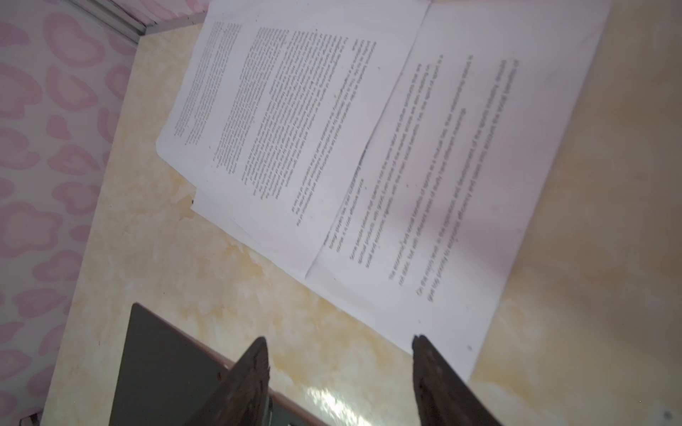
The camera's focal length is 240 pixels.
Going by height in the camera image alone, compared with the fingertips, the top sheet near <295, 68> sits higher.
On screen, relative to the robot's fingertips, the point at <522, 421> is lower.
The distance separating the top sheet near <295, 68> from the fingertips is 22 centimeters.
